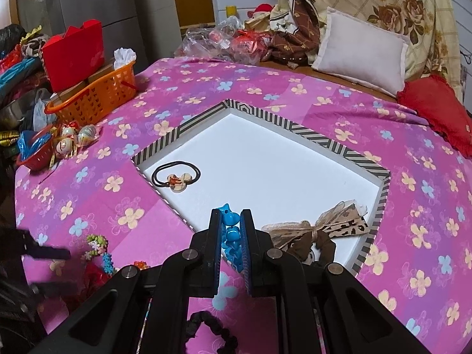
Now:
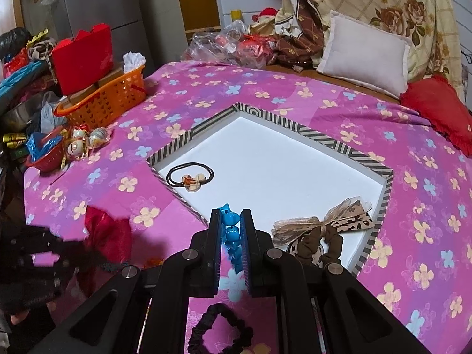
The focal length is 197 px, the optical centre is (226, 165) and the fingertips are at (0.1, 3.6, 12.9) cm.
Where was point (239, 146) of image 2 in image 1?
[228, 144]
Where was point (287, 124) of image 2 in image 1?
[279, 121]
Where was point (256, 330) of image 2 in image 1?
[241, 339]
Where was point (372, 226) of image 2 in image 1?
[367, 231]
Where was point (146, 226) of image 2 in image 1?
[131, 227]
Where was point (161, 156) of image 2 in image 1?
[146, 154]
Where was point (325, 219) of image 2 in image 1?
[317, 224]
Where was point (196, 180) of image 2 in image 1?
[182, 180]
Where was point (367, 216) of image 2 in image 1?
[362, 220]
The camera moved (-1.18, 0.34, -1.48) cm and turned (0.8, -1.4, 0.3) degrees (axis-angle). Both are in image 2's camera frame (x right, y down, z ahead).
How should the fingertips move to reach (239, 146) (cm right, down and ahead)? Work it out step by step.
Same point in image 1: (228, 144)
Lens distortion: small
Corrected for the turn = (228, 144) rotated by (-0.8, 1.4, -0.3) degrees = (233, 147)
Disparity in x = 233 − 239 = -6 px, too small to triangulate
Depth by eye ≈ 35.0 cm
Right of the camera = (x − centre x) × depth / focal length = (239 − 226) × 35.0 / 197 = 2.3 cm
Down from the camera = (y − centre y) × depth / focal length = (146 − 165) × 35.0 / 197 = -3.4 cm
From the fingertips = (right, down, depth) − fingertips = (2.3, -3.4, 35.0) − (0.1, 3.6, 12.9) = (2.2, -7.0, 22.1) cm
Would closing now pinch that exact spot? no
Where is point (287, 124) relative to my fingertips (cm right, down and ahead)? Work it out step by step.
Same point in image 1: (279, 121)
Lens distortion: small
Corrected for the turn = (279, 121) rotated by (-0.8, 1.4, -0.3) degrees = (284, 123)
Disparity in x = 284 − 287 = -3 px, too small to triangulate
Depth by eye ≈ 33.9 cm
Right of the camera ≈ 11.1 cm
Down from the camera ≈ -7.5 cm
From the fingertips = (right, down, depth) − fingertips = (11.1, -7.5, 33.9) − (0.1, 3.6, 12.9) = (11.0, -11.1, 21.0) cm
Would closing now pinch that exact spot? no
